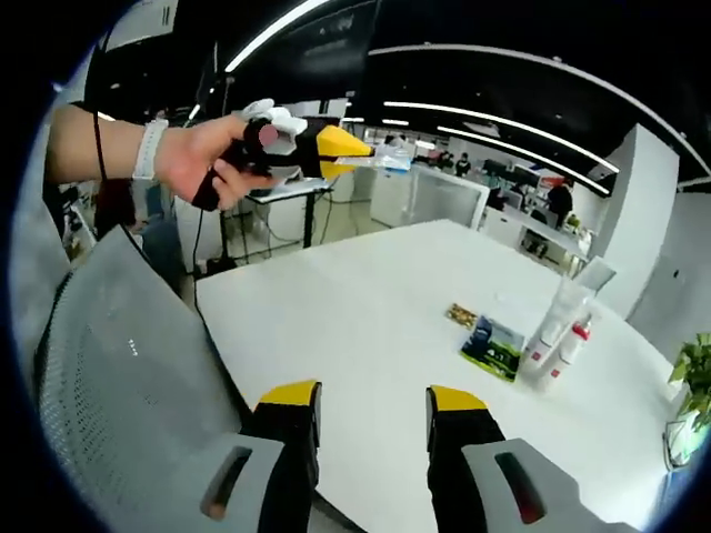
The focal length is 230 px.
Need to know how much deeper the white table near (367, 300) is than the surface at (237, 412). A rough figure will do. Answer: 228 millimeters.
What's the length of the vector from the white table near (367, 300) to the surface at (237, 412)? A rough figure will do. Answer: 306 millimeters.
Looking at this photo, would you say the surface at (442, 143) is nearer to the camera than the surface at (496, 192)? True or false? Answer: False.
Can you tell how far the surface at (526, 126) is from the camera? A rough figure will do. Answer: 3250 millimeters.
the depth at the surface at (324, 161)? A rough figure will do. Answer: 190 millimeters.
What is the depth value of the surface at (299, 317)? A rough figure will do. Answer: 380 millimeters.
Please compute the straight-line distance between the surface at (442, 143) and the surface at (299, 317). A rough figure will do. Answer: 6514 millimeters.
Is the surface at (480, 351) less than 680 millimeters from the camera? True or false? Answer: True.
